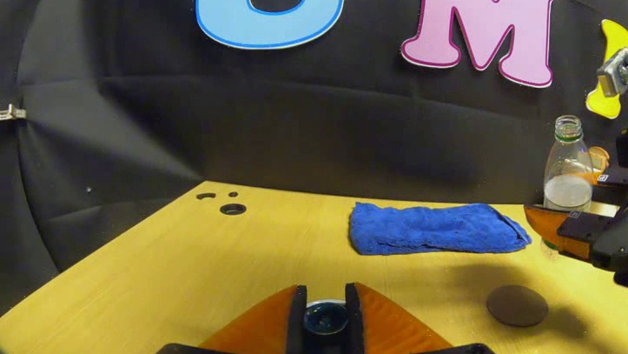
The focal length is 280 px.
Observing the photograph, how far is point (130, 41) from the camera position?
0.466 metres

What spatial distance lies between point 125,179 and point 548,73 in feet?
3.453

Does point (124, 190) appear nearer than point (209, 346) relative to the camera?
No

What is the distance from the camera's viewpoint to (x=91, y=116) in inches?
20.40

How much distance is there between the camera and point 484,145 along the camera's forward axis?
1.689ft

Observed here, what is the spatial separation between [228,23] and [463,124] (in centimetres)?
51.4

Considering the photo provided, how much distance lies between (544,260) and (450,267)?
201 mm

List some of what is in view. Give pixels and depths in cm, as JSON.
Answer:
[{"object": "wooden table", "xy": [250, 259], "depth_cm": 39.8}, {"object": "lid", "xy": [326, 320], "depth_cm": 11.9}, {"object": "blue cloth", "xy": [432, 228], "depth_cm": 45.1}]

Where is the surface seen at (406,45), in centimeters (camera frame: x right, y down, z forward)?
(16.6, -26.6, 42.9)

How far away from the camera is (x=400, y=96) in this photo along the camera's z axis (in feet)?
1.594

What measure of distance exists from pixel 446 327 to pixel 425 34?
517 mm

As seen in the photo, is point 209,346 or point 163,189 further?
point 163,189

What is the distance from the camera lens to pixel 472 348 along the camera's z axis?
0.232 feet

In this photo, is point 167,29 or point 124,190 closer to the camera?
point 167,29

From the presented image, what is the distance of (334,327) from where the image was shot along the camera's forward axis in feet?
0.379

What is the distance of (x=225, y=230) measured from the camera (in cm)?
48.1

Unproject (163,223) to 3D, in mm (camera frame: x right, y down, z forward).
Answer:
(-291, 107, 478)

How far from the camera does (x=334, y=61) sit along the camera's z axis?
18.33 inches
